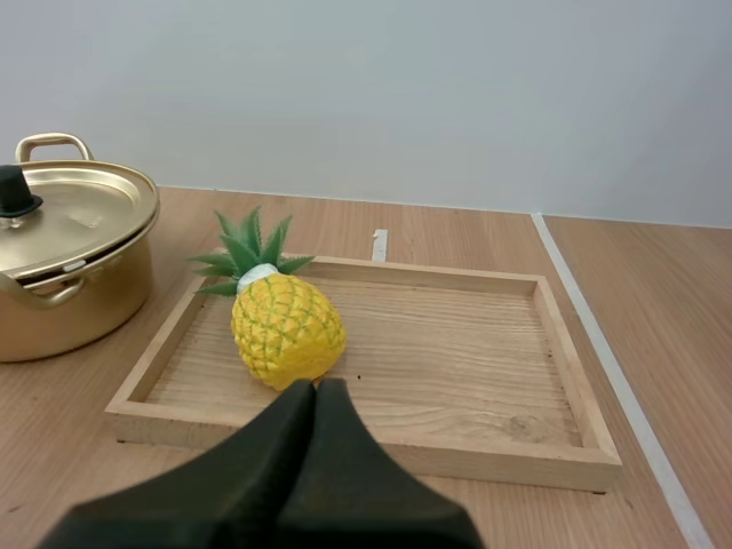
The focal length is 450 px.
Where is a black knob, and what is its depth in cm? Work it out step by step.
Pixel: (18, 203)
Edge pixels: (21, 168), (21, 215)
Span in the image = 215 - 168 = 47 px
Actual span ~ 2.9 cm
Depth = focal length * actual span / span in the image = 450 * 2.9 / 47 = 27.8 cm
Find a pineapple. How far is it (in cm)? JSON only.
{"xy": [288, 331], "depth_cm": 22.8}
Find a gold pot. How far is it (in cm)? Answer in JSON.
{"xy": [74, 252], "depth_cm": 25.1}
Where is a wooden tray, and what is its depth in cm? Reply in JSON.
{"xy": [461, 368], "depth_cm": 28.3}
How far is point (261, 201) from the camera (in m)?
0.473
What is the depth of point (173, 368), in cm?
27.1
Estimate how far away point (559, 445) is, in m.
0.240
